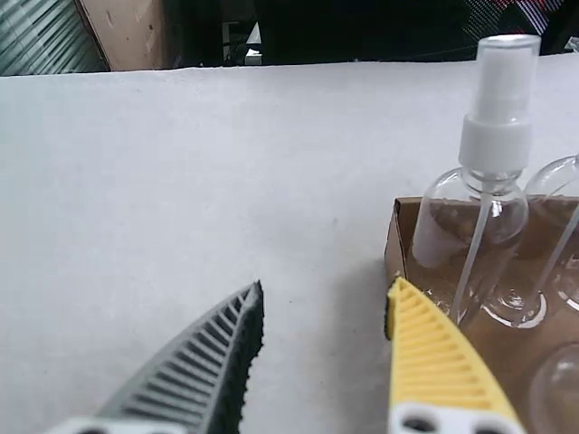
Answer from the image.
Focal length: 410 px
**Question:** Give the depth of the spot at pixel <296, 328> relative to the camera.
a) 34 cm b) 11 cm c) 23 cm d) 16 cm
**Answer:** c

**Question:** For the spot at pixel <213, 51> and the spot at pixel <450, 122>, whose distance to the camera is larger?
a) the spot at pixel <450, 122> b) the spot at pixel <213, 51>
**Answer:** b

**Question:** Tell me the distance between the camera and the spot at pixel <147, 20>.
a) 117 cm b) 72 cm
**Answer:** a

**Question:** In this picture, how far from the camera is the spot at pixel <70, 389>?
a) 21 cm b) 12 cm c) 36 cm
**Answer:** a

**Question:** What distance is there between the spot at pixel <213, 51> and the spot at pixel <147, 20>?
a) 26 cm b) 39 cm
**Answer:** b

